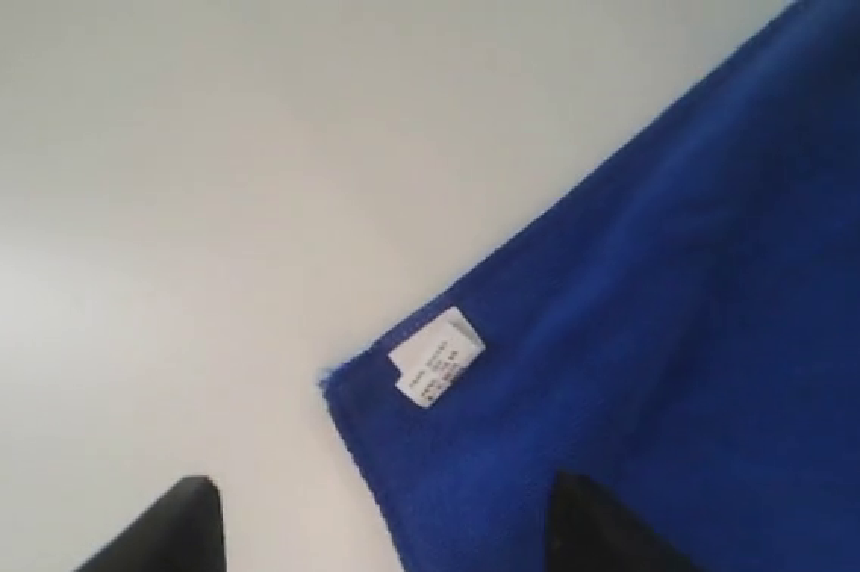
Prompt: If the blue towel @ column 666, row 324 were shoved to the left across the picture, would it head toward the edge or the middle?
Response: the middle

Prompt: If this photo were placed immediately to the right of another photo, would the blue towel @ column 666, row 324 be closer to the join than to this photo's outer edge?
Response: no

